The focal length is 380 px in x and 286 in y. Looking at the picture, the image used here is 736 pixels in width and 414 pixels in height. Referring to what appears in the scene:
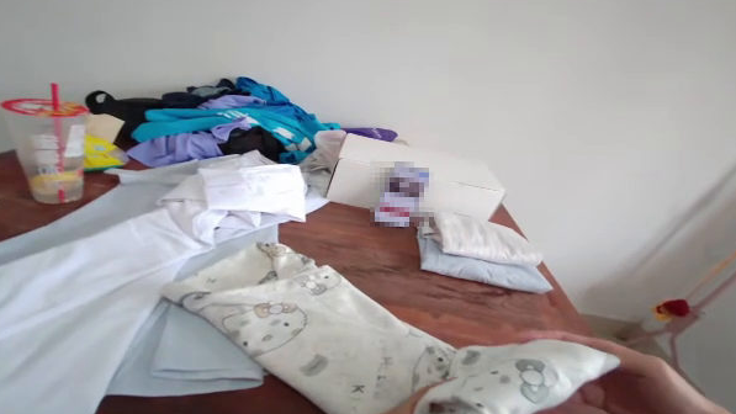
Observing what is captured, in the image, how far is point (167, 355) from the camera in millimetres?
378

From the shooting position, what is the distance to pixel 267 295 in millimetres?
429

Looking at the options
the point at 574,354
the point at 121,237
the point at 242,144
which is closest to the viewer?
the point at 574,354

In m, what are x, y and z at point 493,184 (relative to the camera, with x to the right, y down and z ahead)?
(0.254, -0.061, 0.756)

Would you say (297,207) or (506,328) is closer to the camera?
(506,328)

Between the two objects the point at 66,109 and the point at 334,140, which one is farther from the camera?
the point at 334,140

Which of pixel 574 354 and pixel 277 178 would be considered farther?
pixel 277 178

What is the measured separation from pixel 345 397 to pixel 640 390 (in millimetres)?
251

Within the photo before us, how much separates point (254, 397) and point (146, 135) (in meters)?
0.664

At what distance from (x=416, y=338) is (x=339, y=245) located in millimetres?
251

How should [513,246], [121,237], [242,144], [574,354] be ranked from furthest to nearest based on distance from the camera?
[242,144] > [513,246] > [121,237] > [574,354]

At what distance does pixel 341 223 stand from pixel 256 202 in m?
0.159

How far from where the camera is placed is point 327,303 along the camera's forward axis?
44.6 cm

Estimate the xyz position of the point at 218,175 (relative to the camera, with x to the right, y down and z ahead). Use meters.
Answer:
(-0.239, -0.068, 0.619)

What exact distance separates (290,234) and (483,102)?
829mm

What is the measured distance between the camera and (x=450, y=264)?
1.953 ft

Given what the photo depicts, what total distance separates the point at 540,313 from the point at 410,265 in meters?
0.216

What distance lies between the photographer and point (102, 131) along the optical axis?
70.4 cm

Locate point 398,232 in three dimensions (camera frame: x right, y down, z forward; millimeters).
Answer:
(58, 63, 726)

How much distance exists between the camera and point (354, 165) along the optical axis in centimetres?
70.6

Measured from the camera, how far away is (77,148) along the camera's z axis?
21.41 inches

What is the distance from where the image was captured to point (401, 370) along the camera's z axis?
1.239 feet

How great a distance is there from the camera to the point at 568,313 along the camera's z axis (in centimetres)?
59.1
